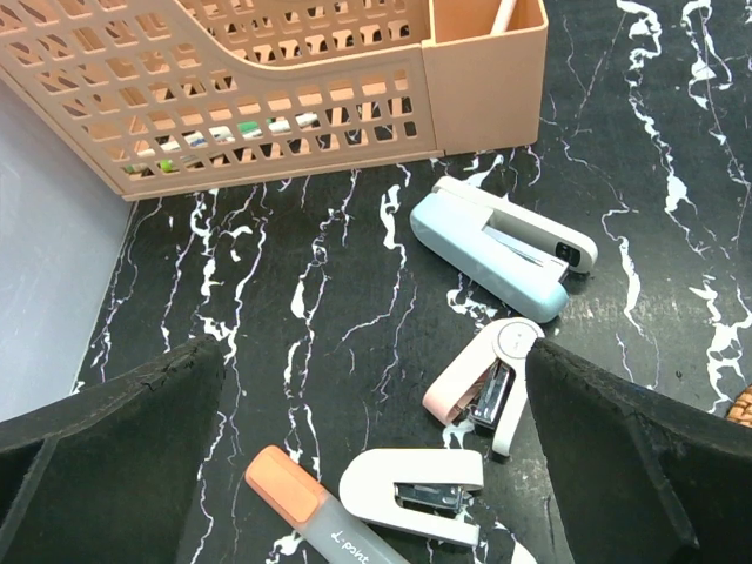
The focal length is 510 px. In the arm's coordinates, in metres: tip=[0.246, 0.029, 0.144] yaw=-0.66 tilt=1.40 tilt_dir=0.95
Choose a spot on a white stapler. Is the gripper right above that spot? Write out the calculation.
White stapler: pixel (509, 247)
Going straight down, the gripper lands at: (424, 446)
Error right in the image ≈ 0.054 m
Error up in the image ≈ 0.103 m
Image right, in the arm's axes = (cos(yaw), sin(yaw)) = (cos(-0.66), sin(-0.66)) = (0.790, -0.613)
Image up, in the arm's axes = (-sin(yaw), cos(yaw)) = (0.613, 0.790)
Move = error right · image right + error up · image up = 0.054 · (0.790, -0.613) + 0.103 · (0.613, 0.790) = (0.106, 0.048) m
New position = tip + move = (0.246, 0.029) + (0.106, 0.048) = (0.352, 0.077) m
Distance to move = √(0.106² + 0.048²) = 0.116 m
Lined up (within 0.02 m)? 0.116 ≥ 0.02, so no
